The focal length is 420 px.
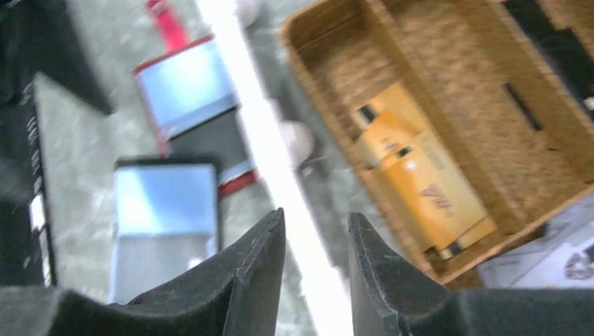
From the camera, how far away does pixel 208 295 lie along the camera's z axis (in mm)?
76

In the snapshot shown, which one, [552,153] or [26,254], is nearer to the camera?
[552,153]

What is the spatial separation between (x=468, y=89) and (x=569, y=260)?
17.5 centimetres

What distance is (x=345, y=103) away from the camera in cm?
40.1

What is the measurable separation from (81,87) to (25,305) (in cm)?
32.6

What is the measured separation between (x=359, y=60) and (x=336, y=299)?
0.745 feet

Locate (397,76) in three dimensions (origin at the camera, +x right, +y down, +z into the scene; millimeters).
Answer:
(96, -87, 396)

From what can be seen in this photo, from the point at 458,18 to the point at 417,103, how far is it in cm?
10.2

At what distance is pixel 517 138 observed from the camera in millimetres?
371

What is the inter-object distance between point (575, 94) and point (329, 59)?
0.232 m

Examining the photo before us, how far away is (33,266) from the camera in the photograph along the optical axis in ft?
1.377

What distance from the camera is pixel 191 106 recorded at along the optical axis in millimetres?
418

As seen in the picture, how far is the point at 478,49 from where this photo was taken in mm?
393

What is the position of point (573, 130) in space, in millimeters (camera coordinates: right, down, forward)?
(226, -31, 326)

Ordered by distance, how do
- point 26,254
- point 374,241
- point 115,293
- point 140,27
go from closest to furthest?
point 374,241, point 115,293, point 26,254, point 140,27

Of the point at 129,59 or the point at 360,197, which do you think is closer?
the point at 360,197

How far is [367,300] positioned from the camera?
0.249 ft

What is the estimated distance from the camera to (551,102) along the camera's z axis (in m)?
0.333

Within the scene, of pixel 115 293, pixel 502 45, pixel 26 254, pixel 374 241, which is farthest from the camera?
pixel 26 254

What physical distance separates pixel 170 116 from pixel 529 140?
1.114 feet

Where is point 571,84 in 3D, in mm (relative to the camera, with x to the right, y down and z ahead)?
(254, -77, 368)

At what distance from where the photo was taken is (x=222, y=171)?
15.74 inches

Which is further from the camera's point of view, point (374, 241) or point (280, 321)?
point (280, 321)
